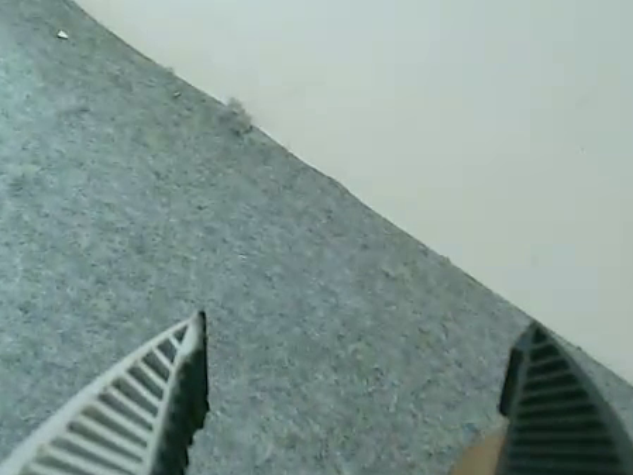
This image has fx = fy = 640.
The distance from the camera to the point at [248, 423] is 29.6 centimeters.
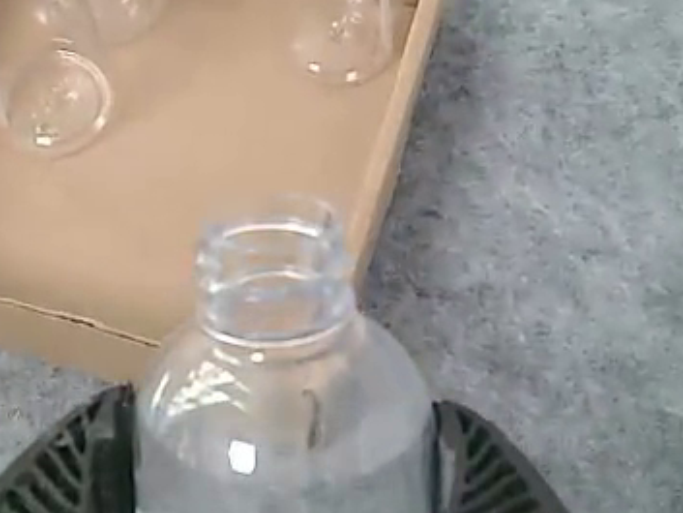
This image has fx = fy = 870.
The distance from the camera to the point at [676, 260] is 26.3 centimeters.
